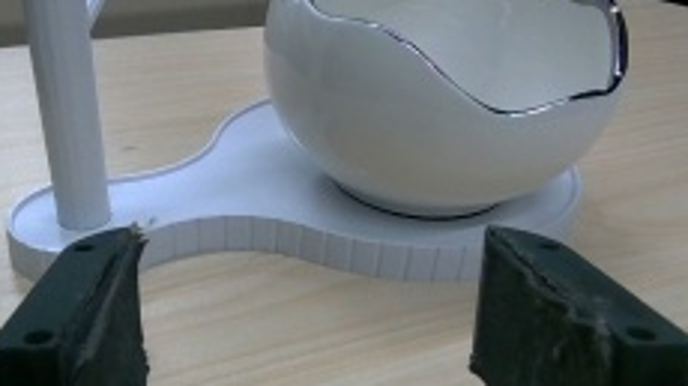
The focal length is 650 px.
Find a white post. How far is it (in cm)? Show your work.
Pixel: (67, 100)
Edges: (30, 52), (89, 43)
Span in the image = sqrt((89 - 30)^2 + (52 - 43)^2) = 60 px
Physical span ≈ 1.9 cm
Depth = focal length * physical span / span in the image = 650 * 1.9 / 60 = 20.6 cm
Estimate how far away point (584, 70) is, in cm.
25.4
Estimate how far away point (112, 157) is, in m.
0.324
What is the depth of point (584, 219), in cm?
28.5
